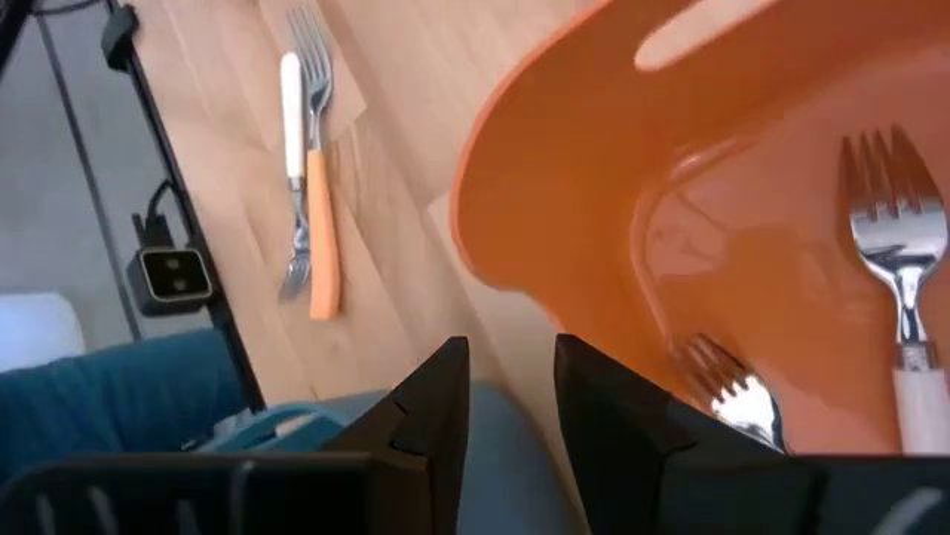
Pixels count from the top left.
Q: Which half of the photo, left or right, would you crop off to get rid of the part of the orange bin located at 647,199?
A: right
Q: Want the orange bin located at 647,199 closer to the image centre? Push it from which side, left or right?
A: right
